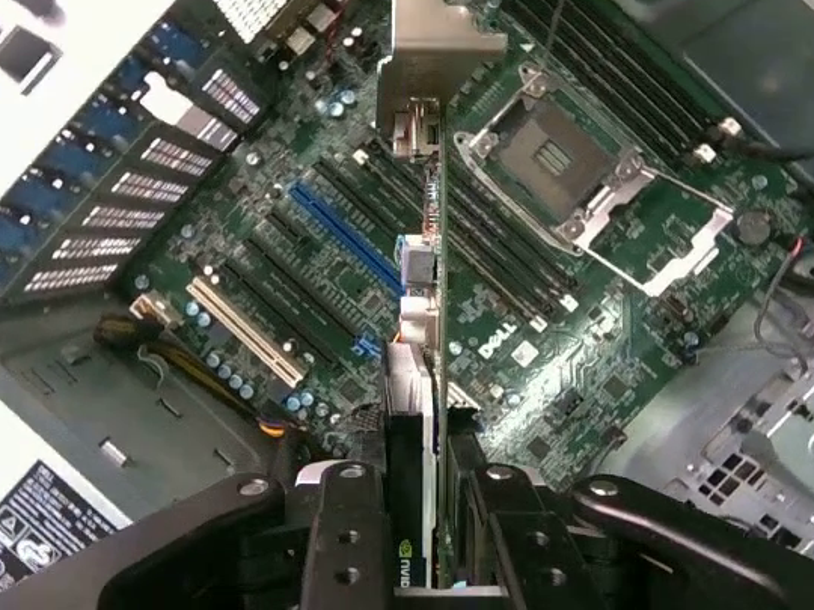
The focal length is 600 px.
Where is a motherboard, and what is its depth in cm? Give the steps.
Pixel: (578, 317)
Edges: (279, 81), (668, 379)
Span in pixels = √((668 - 279)² + (379 - 81)²) = 490 px
Real span ≈ 29.3 cm
Distance = focal length · real span / span in pixels = 600 · 29.3 / 490 = 35.9 cm
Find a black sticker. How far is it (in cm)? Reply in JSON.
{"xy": [41, 523], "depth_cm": 21.5}
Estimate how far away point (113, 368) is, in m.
0.293
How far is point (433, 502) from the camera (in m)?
0.131
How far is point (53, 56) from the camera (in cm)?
33.6
